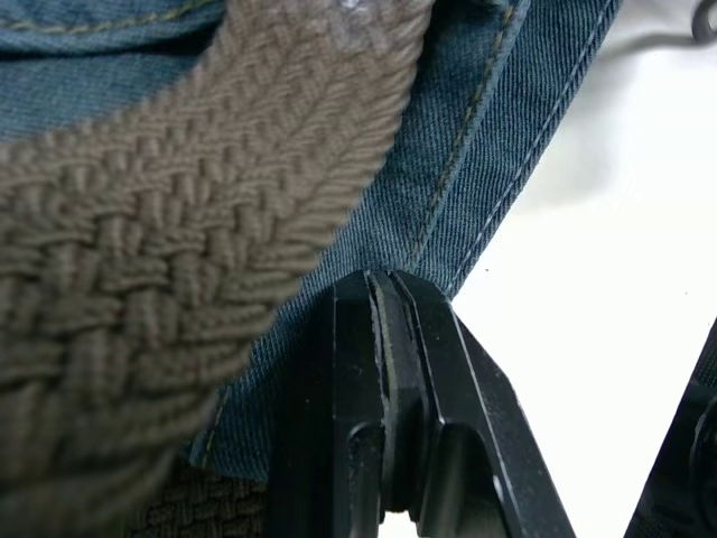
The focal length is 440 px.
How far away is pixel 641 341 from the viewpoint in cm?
15.6

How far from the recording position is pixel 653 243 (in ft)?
0.52

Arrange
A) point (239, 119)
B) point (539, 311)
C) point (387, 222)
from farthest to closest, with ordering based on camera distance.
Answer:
point (539, 311) > point (387, 222) > point (239, 119)

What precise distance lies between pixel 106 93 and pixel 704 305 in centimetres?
21.2

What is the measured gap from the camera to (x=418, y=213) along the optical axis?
94 mm

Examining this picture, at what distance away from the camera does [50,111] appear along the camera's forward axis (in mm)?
74

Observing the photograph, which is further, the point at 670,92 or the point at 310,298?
the point at 670,92

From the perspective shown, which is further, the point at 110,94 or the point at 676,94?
the point at 676,94

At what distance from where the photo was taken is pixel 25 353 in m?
0.07

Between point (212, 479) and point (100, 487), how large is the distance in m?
0.03

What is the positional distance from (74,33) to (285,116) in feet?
0.14

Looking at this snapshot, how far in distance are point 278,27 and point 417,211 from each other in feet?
0.14

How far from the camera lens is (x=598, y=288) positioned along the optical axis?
5.69 inches

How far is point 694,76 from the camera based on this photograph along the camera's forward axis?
6.48 inches

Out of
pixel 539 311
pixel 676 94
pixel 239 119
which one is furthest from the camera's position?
pixel 676 94

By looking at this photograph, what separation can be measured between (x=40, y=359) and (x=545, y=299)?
0.12 meters

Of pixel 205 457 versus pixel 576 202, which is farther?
pixel 576 202

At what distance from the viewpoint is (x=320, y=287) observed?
0.09 metres

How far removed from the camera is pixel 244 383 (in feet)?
0.26

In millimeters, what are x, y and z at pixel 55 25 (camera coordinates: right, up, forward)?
(-54, 43, 78)

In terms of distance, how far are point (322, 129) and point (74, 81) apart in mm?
44

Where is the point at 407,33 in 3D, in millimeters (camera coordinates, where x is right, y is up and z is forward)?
(10, 45, 84)

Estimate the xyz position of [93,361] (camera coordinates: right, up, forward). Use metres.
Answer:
(-0.042, -0.015, 0.070)
